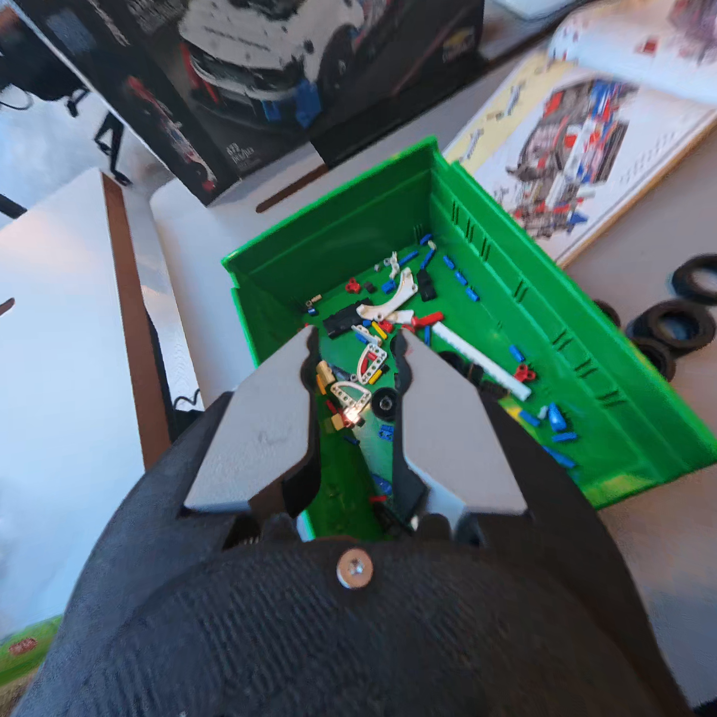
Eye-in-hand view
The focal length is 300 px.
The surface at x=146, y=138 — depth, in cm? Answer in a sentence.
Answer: It's roughly 36.1 cm from the lens.
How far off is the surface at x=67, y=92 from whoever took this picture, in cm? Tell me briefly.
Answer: 128.8 cm, roughly.
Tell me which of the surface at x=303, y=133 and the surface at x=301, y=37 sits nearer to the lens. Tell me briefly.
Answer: The surface at x=301, y=37, I think.
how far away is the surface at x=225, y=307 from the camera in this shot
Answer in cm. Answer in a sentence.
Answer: The surface at x=225, y=307 sits about 38.4 cm away.
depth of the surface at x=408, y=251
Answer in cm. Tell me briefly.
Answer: Somewhere near 33.6 cm.
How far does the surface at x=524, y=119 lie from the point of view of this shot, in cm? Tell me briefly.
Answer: Roughly 32.7 cm from the viewpoint.
